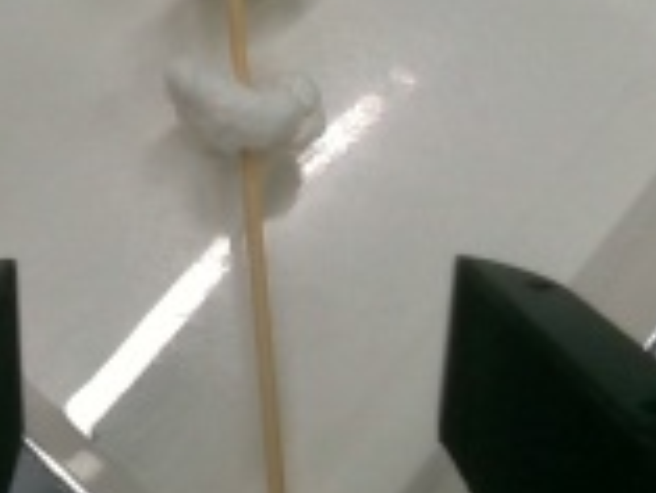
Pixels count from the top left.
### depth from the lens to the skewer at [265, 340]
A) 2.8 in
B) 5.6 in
B

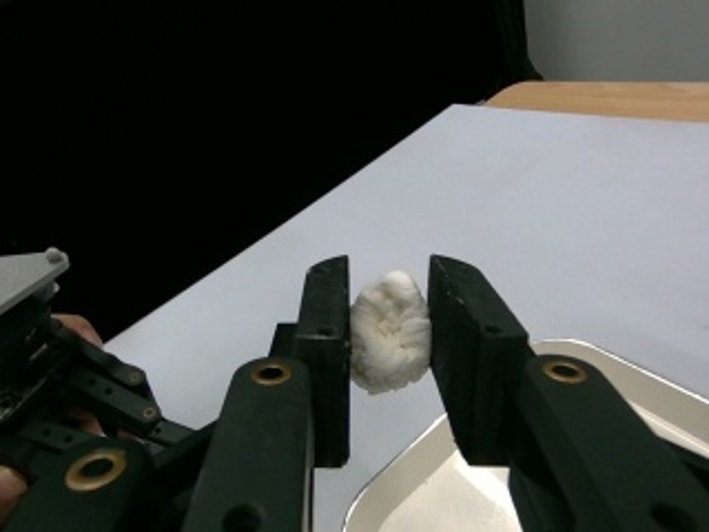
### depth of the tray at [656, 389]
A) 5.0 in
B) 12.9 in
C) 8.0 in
C

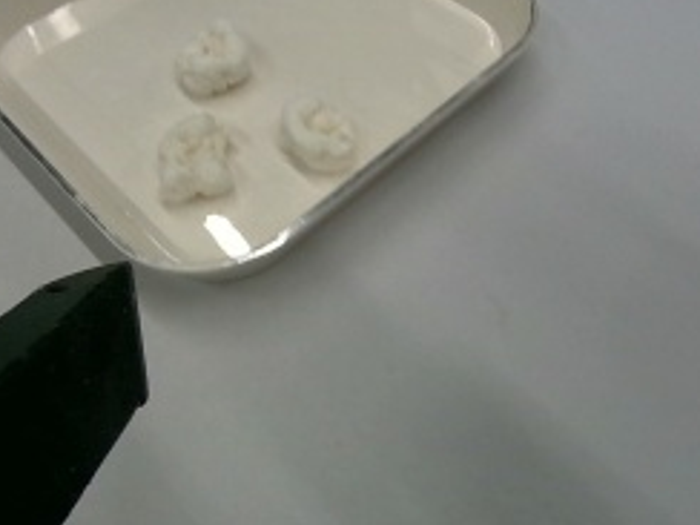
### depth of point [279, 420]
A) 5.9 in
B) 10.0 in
A

